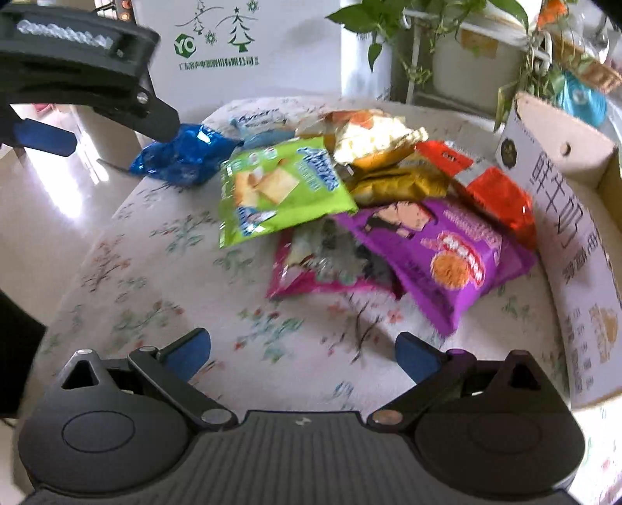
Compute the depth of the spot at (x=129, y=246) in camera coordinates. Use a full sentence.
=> The distance between the camera and the spot at (x=129, y=246) comes out to 8.2 inches.
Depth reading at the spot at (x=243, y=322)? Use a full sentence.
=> In this image, the depth of the spot at (x=243, y=322) is roughly 6.5 inches.
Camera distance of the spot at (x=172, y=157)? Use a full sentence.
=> From the viewpoint of this photo, the spot at (x=172, y=157) is 8.5 inches away.
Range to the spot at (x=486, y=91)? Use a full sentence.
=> From the viewpoint of this photo, the spot at (x=486, y=91) is 17.8 inches away.
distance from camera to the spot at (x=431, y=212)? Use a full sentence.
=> In camera coordinates, the spot at (x=431, y=212) has a depth of 6.2 inches.
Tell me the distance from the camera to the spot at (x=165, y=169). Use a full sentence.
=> The z-distance from the camera to the spot at (x=165, y=169) is 8.8 inches.
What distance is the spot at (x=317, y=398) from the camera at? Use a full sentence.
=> Along the camera's viewing axis, the spot at (x=317, y=398) is 5.4 inches out.
